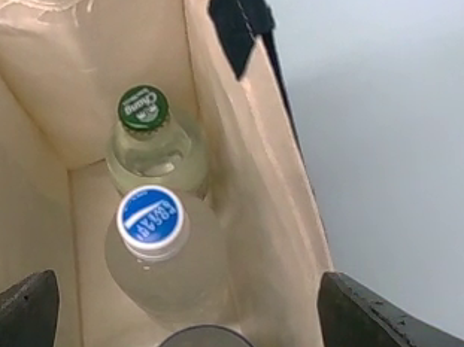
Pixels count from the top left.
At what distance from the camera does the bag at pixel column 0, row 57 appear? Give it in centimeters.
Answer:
31.4cm.
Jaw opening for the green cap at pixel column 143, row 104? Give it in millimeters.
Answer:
26mm.
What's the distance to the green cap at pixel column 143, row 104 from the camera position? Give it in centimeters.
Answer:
31.0cm.
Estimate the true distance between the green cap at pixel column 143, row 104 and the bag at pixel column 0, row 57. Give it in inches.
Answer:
3.2in.
